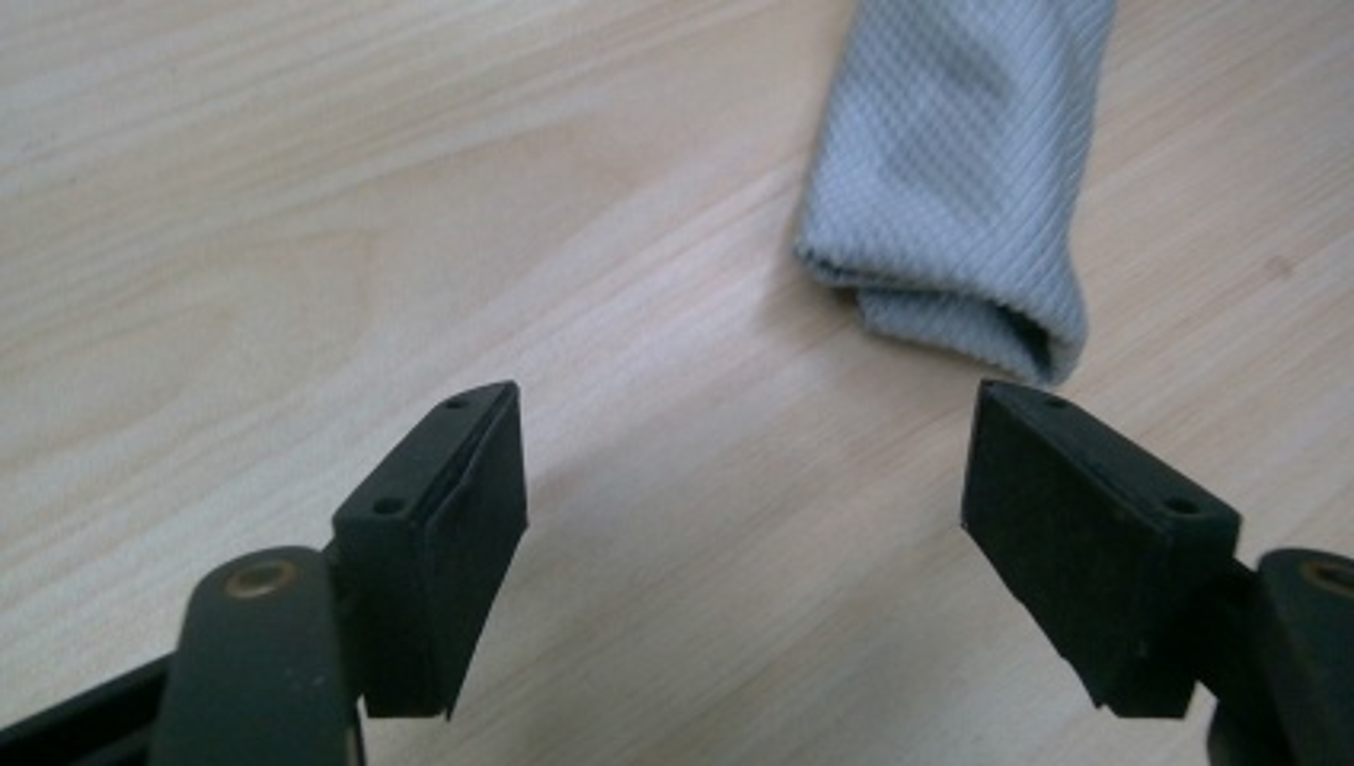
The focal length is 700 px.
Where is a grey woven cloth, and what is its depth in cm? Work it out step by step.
Pixel: (962, 103)
Opposite edges: (811, 171), (1075, 192)
Size in the image = √((1075 − 811)² + (192 − 171)²) = 265 px
Actual size ≈ 5.2 cm
Depth = focal length × actual size / size in the image = 700 × 5.2 / 265 = 13.7 cm
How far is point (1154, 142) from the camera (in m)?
0.163
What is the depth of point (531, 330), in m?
0.135
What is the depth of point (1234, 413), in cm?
14.6
